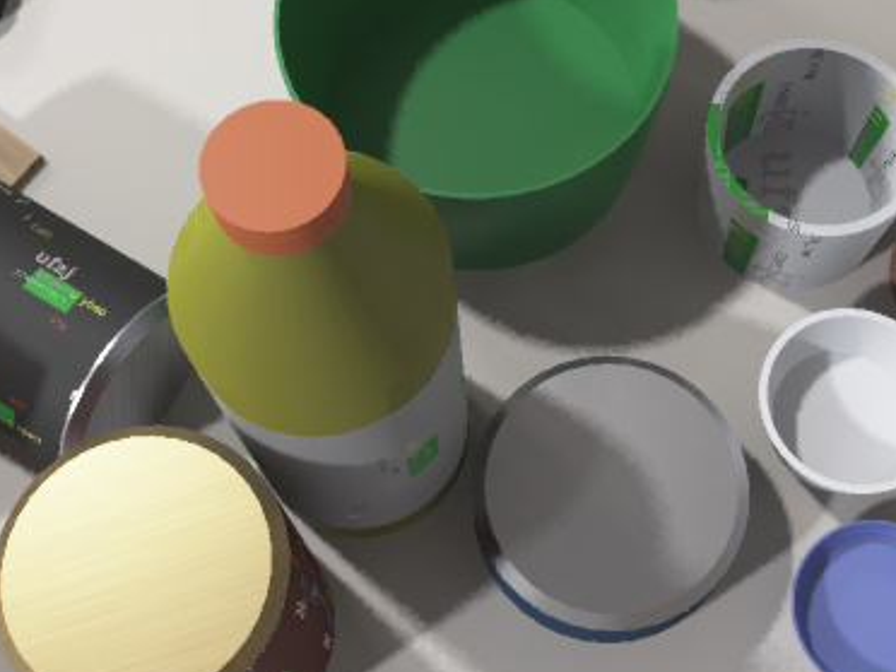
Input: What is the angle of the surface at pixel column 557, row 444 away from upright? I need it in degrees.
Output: about 90°
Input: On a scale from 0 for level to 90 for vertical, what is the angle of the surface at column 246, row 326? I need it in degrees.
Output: about 62°
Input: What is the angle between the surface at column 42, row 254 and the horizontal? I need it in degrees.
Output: about 28°
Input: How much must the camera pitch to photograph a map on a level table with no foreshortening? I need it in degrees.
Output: about 19°
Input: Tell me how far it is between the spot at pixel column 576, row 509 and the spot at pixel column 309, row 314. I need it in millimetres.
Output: about 150 millimetres
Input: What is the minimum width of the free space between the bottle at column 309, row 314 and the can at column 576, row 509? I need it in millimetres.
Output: about 6 millimetres
